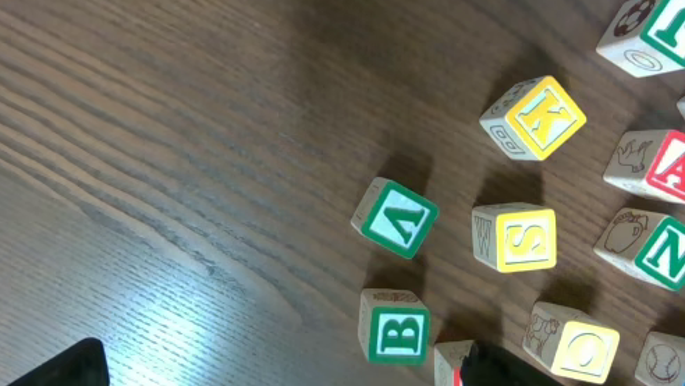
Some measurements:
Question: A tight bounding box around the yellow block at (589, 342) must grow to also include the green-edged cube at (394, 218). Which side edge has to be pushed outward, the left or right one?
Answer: left

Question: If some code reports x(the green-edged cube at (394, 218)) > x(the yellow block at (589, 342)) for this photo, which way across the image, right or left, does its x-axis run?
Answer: left

